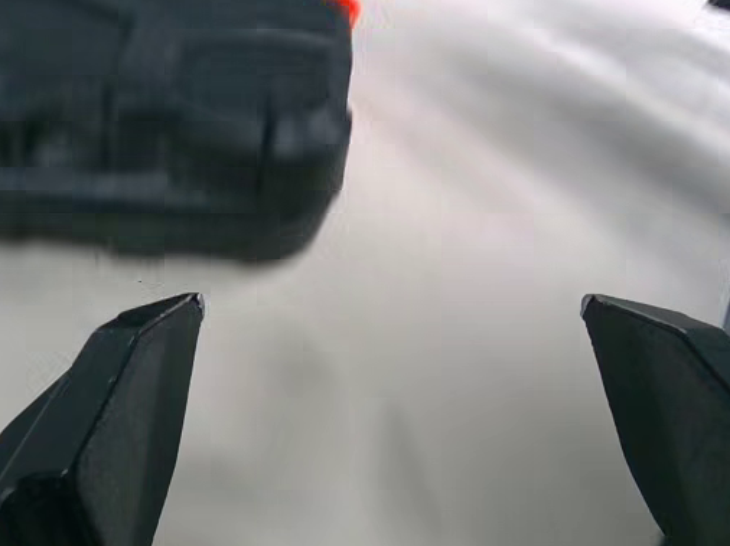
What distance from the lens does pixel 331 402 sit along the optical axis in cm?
16.8

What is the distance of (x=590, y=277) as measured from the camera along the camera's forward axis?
23.9 centimetres

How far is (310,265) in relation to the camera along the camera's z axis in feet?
0.656

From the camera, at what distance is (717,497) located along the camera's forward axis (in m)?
0.068

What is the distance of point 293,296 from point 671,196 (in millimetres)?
220

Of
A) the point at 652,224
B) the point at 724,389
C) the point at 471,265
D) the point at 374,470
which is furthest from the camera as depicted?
the point at 652,224

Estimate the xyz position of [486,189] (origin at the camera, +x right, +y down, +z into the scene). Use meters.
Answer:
(0.055, -0.037, 0.257)

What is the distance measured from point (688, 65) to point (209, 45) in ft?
1.279

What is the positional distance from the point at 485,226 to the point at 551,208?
4.3 centimetres

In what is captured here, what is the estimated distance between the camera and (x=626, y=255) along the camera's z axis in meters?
0.256

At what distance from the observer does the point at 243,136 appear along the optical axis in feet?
0.540

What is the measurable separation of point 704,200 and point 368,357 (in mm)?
229

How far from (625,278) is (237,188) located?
6.65 inches

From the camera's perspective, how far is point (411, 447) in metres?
0.165

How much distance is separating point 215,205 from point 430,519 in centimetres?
11.2

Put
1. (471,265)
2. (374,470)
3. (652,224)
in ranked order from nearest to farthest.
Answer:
(374,470), (471,265), (652,224)

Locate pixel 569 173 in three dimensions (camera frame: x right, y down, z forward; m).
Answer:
(0.101, -0.049, 0.285)

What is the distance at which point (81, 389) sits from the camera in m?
0.065

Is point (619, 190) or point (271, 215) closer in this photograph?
point (271, 215)

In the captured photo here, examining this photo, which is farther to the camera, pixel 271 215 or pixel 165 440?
pixel 271 215

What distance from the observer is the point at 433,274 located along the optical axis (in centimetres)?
21.4

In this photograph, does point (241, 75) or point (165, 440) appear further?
point (241, 75)

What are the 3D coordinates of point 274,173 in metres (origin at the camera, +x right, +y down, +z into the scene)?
(-0.027, -0.030, 0.173)
